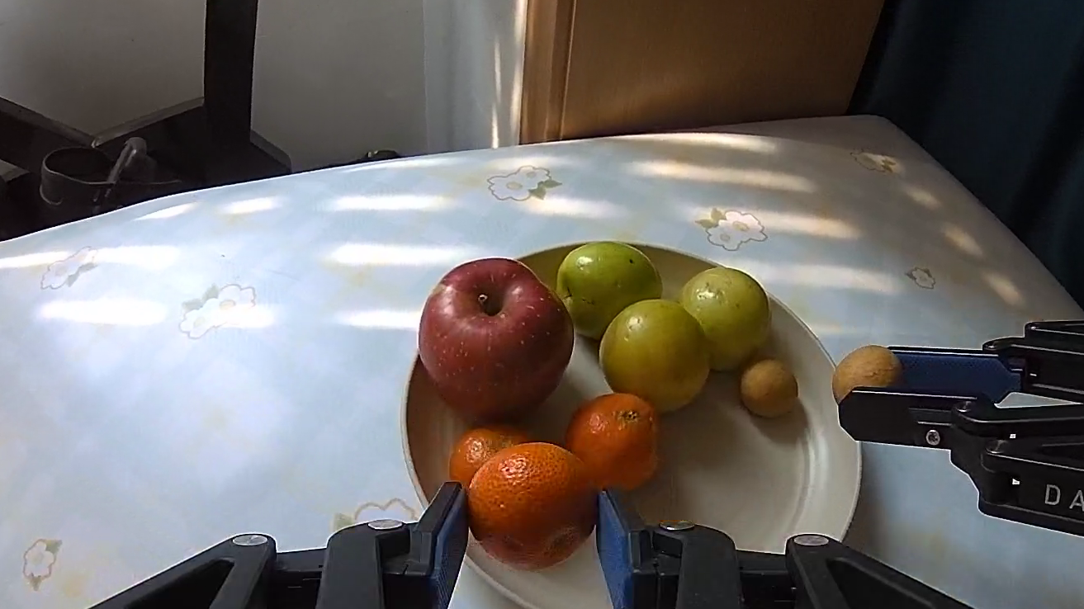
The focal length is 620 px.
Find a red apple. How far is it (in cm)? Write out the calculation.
Position in the image: (496, 335)
Endpoints: (438, 284), (546, 396)
Size in pixels = √((546 − 438)² + (396 − 284)²) = 156 px
True size ≈ 6.1 cm
Distance = focal length × true size ÷ size in pixels = 620 × 6.1 ÷ 156 = 24.2 cm
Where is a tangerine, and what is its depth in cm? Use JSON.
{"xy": [532, 495], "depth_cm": 14.2}
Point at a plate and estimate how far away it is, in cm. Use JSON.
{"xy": [762, 480], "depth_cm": 25.2}
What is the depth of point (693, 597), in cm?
8.0
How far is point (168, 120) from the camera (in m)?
0.615
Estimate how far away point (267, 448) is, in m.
0.254
